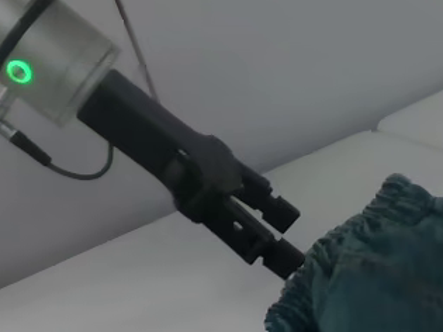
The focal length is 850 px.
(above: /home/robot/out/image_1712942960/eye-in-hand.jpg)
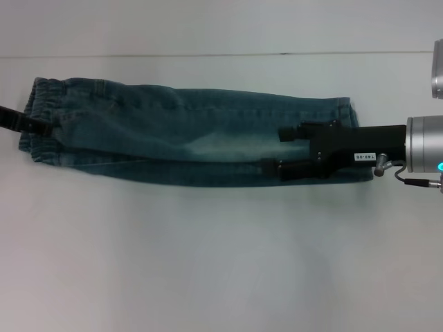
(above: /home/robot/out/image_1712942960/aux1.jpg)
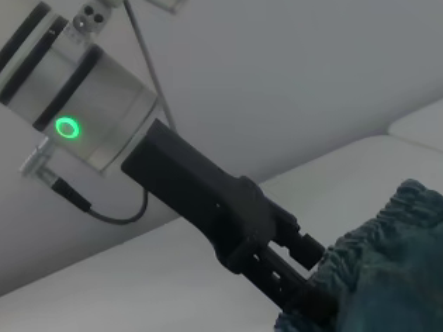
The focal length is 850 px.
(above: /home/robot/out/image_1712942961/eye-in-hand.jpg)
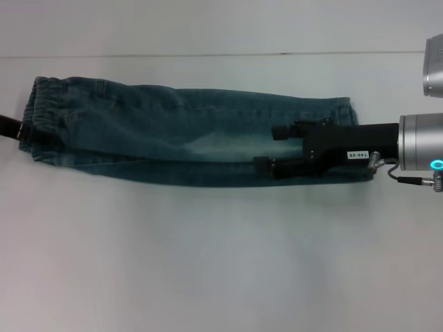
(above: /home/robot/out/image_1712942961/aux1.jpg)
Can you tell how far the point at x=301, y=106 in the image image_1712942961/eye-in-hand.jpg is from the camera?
The depth is 86.2 cm.
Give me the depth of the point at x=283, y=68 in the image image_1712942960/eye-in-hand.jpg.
About 85.5 cm.
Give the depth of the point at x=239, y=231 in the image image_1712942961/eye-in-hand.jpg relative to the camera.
The depth is 52.0 cm.
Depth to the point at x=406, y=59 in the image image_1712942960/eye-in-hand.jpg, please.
Somewhere near 90.0 cm.
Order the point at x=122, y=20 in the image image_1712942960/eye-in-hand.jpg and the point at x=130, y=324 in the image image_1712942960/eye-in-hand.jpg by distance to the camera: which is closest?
Going with the point at x=130, y=324 in the image image_1712942960/eye-in-hand.jpg.
